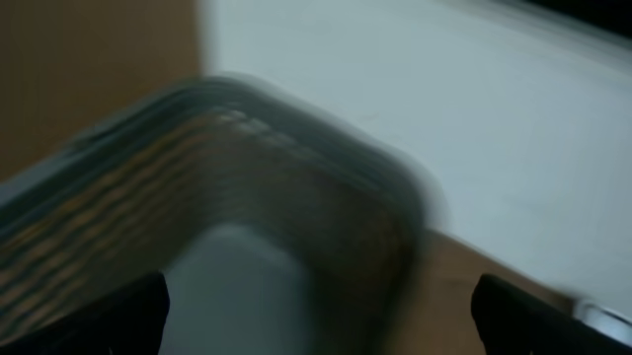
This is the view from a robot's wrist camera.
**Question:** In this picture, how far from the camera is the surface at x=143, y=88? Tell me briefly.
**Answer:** It's roughly 0.604 m from the lens.

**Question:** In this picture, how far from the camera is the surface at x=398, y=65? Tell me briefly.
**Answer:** It's roughly 0.453 m from the lens.

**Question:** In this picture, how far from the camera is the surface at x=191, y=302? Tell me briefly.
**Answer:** It's roughly 0.444 m from the lens.

